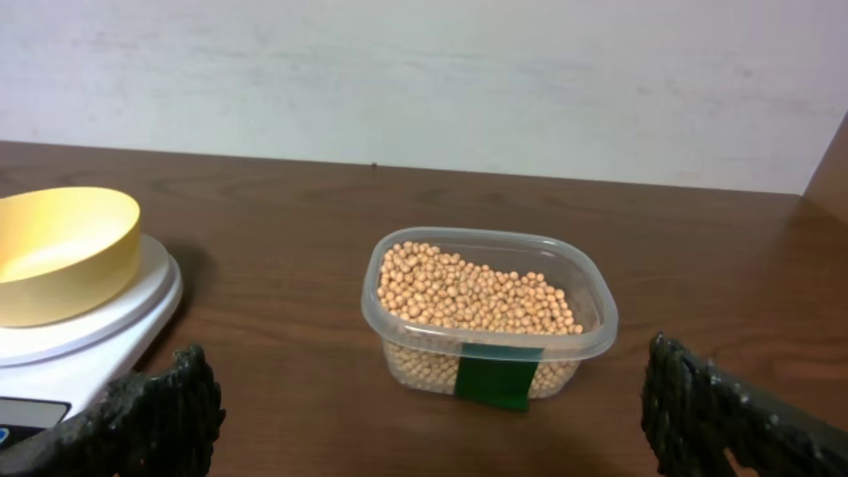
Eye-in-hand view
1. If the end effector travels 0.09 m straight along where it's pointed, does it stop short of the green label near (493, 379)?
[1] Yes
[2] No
1
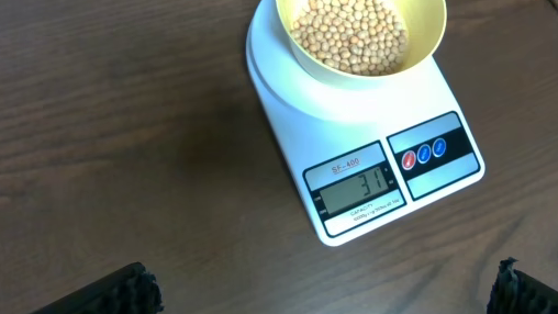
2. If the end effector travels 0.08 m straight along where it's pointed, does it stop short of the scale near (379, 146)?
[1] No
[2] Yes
2
